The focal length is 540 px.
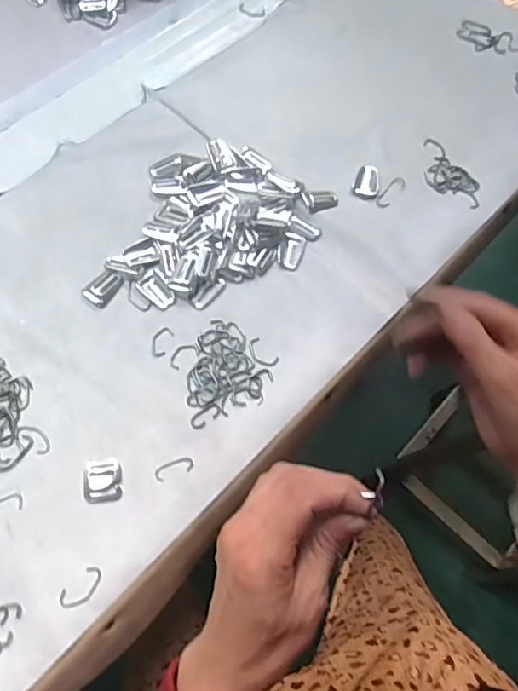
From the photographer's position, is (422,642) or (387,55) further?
(387,55)

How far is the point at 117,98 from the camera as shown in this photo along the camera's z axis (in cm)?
61.9

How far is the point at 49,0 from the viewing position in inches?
25.90

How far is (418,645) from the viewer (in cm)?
52.5

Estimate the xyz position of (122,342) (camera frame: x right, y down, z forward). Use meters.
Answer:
(-0.133, -0.003, 0.509)

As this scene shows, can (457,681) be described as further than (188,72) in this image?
No

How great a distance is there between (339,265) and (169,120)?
0.257m

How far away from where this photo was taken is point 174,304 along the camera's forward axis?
1.734 ft

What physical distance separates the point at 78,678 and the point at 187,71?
0.640 meters

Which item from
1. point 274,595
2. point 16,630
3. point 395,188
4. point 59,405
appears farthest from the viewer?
point 395,188

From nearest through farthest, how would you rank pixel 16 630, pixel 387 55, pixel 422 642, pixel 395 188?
pixel 16 630
pixel 422 642
pixel 395 188
pixel 387 55

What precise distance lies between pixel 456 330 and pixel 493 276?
1.643 metres

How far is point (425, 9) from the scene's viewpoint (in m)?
0.732

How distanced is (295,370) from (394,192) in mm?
240

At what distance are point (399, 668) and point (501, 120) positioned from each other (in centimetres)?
60.1

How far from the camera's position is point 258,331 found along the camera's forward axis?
1.755 feet

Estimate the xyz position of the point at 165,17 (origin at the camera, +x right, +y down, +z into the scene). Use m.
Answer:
(-0.121, -0.416, 0.677)

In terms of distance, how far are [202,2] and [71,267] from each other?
416 millimetres

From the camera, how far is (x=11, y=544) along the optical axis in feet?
1.392

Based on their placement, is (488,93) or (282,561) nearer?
(282,561)

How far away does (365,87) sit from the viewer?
0.669 metres

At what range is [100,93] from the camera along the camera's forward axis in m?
0.617

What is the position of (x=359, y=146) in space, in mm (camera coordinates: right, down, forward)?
(110, -228, 639)
